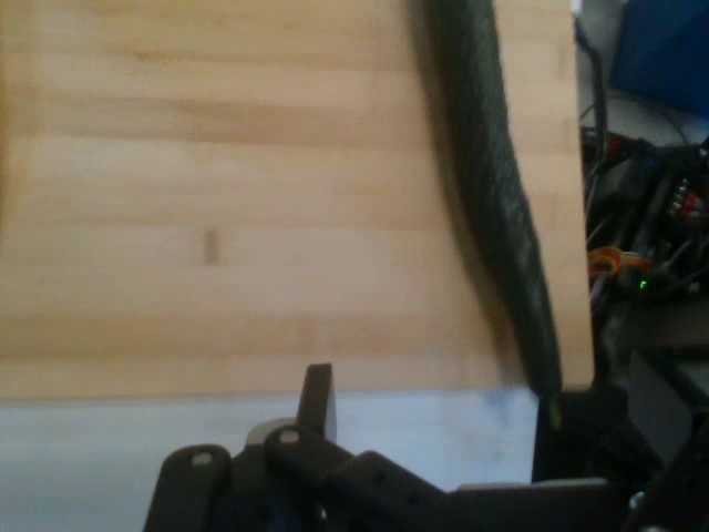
[request] Estimate the distance between the camera and the board near x=222, y=200. Spell it out.
[reply] Thirty-eight centimetres
[request] How far off is the table near x=110, y=466 from whoever took this picture? Spell it out.
[reply] Thirty-six centimetres
[request] Find the distance between the surface at x=48, y=298 and the camera. Spell it out.
[reply] Thirty-six centimetres
